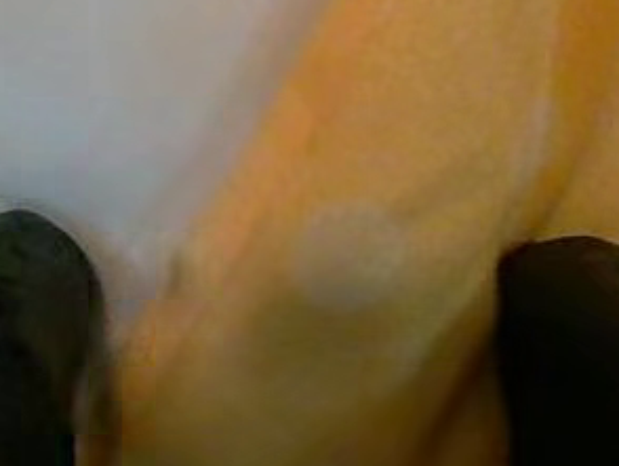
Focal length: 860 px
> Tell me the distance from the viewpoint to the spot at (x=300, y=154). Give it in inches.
Its depth is about 3.5 in.
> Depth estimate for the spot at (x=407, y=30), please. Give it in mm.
Roughly 85 mm from the viewpoint.
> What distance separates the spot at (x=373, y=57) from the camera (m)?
It's 0.086 m away.
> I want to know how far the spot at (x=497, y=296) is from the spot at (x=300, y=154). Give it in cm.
Looks like 2.7 cm.
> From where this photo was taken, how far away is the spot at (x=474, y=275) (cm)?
9.2 cm or so.
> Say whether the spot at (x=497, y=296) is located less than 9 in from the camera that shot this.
Yes.
